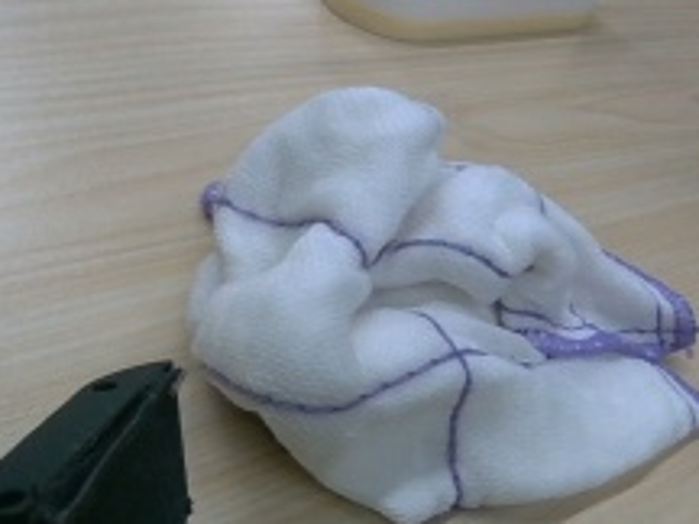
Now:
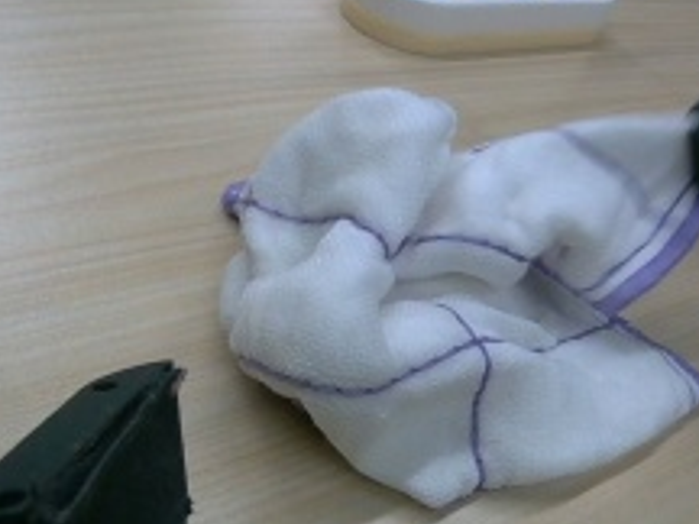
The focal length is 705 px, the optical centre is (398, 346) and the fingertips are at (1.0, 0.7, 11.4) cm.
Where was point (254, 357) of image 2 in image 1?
[215, 368]
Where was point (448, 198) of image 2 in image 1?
[432, 204]
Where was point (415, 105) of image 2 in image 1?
[403, 106]
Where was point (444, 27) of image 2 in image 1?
[428, 12]
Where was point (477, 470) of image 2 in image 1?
[454, 488]
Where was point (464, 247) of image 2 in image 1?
[446, 254]
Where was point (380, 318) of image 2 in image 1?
[352, 329]
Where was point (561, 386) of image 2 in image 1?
[548, 403]
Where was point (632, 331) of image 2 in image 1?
[627, 347]
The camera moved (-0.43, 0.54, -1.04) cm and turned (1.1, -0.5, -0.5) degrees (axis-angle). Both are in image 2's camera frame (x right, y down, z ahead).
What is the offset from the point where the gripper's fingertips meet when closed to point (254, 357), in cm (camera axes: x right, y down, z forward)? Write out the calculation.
Match in image 1: (215, 368)
Lens distortion: small
Without the rotation = (215, 368) rotated by (-1.1, 0.5, 0.5) degrees = (221, 380)
Shift in x = 221 - 254 = -33 px
Pixels from centre = 221 - 398 = -177 px
Depth = (focal length * move right - pixels from centre * move ahead) / shift = (705 * (-0.43) - (-177) * (-1.04)) / (-33) = (-303.15 - 184.08) / (-33) = -487.23 / (-33) = 14.8 cm
Right of the camera = (x - centre x) * depth / focal length = (254 - 398) * 14.8 / 705 = -3.0 cm
Down from the camera = (y - centre y) * depth / focal length = (357 - 346) * 14.8 / 705 = 0.2 cm
From the fingertips = (right, down, depth) - fingertips = (-3.0, 0.2, 14.8) - (1.0, 0.7, 11.4) = (-4.0, -0.5, 3.4) cm
Between the fingers? no
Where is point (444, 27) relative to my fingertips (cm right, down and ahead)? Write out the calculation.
Match in image 1: (428, 12)
Lens distortion: small
Without the rotation = (428, 12) rotated by (-1.1, 0.5, 0.5) degrees = (437, 29)
Shift in x = 437 - 444 = -7 px, too small to triangulate
Depth: about 32.4 cm
Right of the camera = (x - centre x) * depth / focal length = (444 - 398) * 32.4 / 705 = 2.1 cm
Down from the camera = (y - centre y) * depth / focal length = (27 - 346) * 32.4 / 705 = -14.7 cm
From the fingertips = (right, down, depth) - fingertips = (2.1, -14.7, 32.4) - (1.0, 0.7, 11.4) = (1.1, -15.4, 21.0) cm
Between the fingers? no
